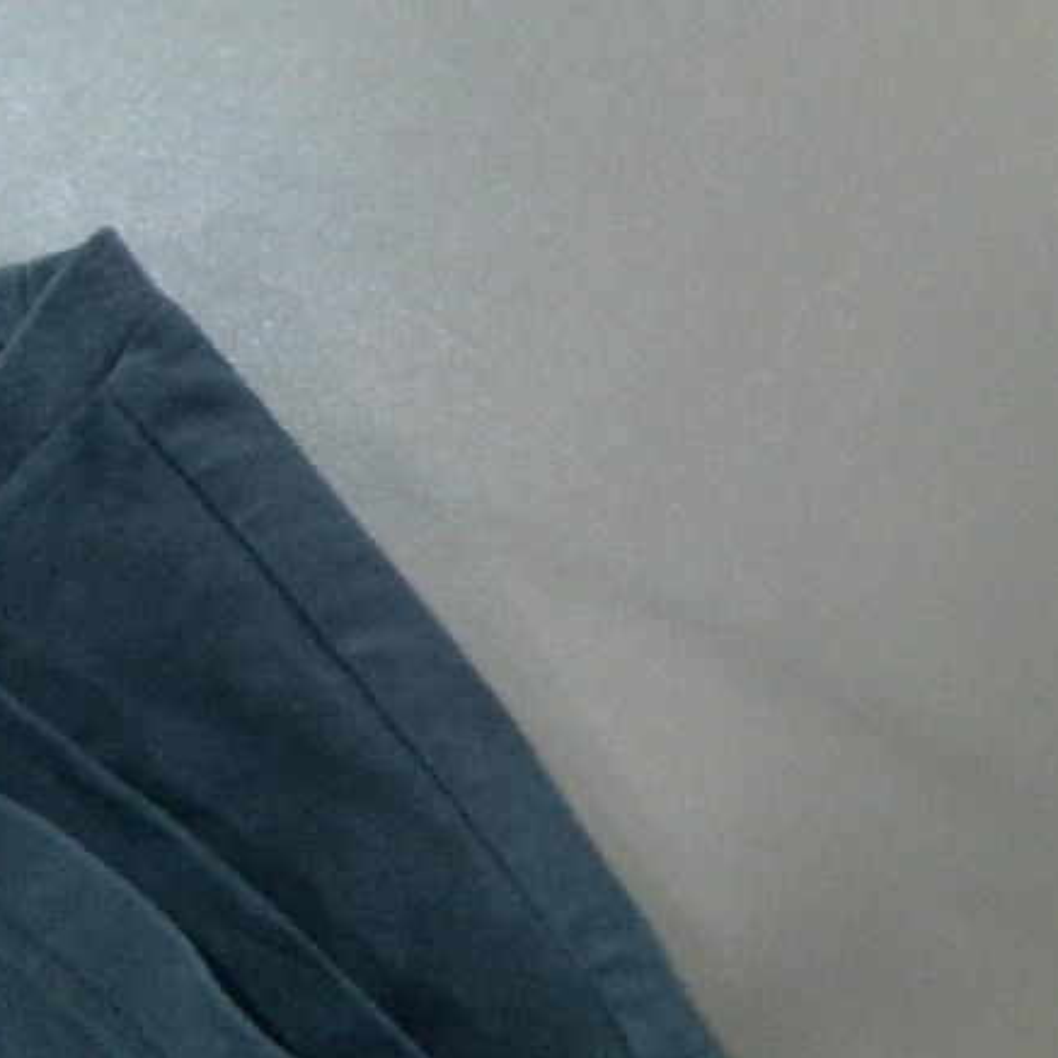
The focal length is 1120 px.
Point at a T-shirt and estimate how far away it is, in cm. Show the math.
Pixel: (15, 458)
Edge pixels: (82, 848), (378, 552)
Apparent size = √((378 - 82)² + (848 - 552)²) = 419 px
Physical size ≈ 6.2 cm
Depth = focal length · physical size / apparent size = 1120 · 6.2 / 419 = 16.6 cm
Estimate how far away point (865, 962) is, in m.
0.150
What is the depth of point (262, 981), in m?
0.157
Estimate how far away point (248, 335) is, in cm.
18.2
